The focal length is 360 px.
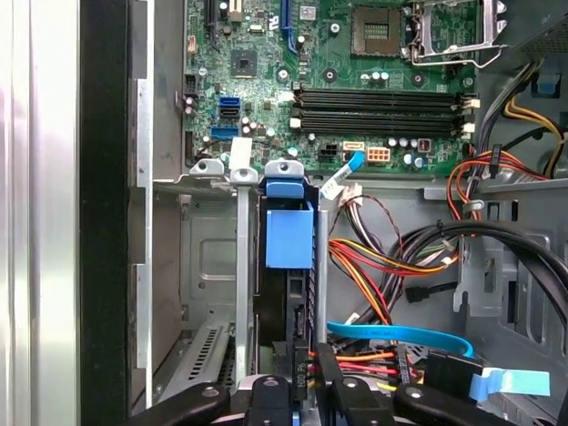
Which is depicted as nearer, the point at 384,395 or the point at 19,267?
the point at 384,395

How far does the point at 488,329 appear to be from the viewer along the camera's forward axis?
0.938 ft

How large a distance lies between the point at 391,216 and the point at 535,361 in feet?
0.482

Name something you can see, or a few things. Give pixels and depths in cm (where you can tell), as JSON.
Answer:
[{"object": "blue data cable", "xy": [400, 335]}, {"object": "disk", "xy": [289, 239], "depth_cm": 16.4}]

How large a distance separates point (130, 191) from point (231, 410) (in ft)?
0.311

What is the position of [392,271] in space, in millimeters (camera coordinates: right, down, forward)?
(76, 41, 250)

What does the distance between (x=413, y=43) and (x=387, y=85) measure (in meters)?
0.040

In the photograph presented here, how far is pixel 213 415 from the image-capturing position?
92 mm

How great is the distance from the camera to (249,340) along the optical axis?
169 millimetres

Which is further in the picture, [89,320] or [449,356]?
[89,320]

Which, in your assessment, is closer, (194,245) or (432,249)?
(432,249)

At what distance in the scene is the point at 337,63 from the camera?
1.004 ft

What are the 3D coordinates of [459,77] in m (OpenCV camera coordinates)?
(0.151, -0.117, 0.311)

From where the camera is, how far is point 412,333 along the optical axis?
197mm

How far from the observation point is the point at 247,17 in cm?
30.1

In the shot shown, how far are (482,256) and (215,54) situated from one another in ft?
0.875

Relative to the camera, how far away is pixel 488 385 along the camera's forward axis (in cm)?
11.5

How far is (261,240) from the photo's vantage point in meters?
0.167
